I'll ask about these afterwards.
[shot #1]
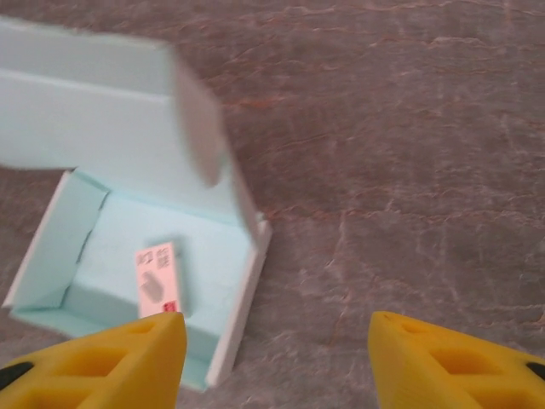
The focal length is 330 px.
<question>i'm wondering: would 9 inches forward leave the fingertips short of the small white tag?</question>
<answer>No.</answer>
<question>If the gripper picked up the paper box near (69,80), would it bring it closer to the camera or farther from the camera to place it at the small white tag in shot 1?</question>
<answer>Farther.</answer>
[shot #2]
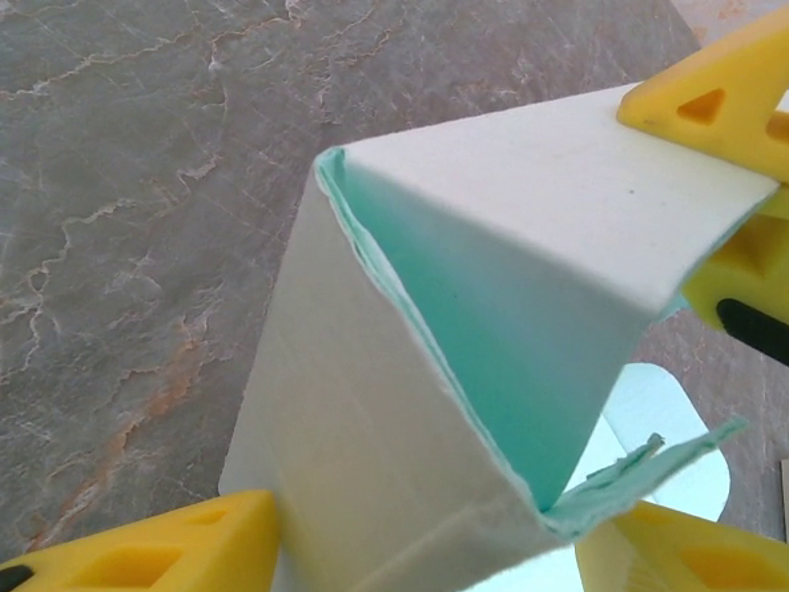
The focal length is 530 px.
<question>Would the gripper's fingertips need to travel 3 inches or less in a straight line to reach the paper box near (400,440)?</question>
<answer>Yes.</answer>
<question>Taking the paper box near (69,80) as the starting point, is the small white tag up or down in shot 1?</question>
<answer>Down.</answer>
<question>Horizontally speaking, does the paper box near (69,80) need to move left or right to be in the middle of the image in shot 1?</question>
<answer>Right.</answer>
